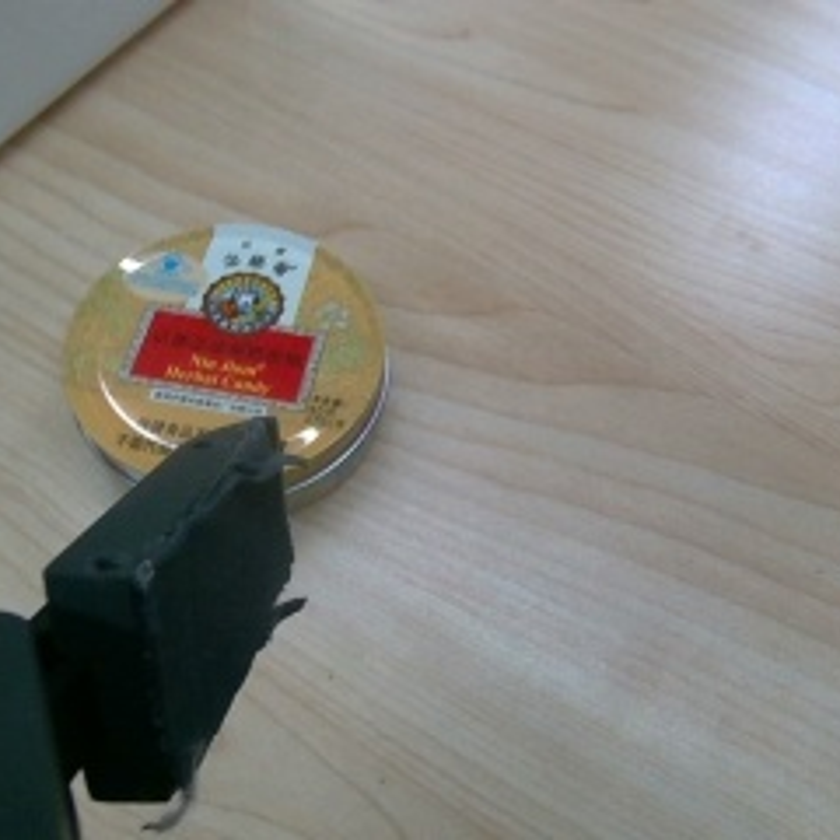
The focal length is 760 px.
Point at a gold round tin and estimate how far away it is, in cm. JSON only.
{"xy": [225, 330], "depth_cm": 17.2}
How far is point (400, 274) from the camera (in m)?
0.215
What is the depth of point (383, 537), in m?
0.178
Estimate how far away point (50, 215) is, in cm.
20.7
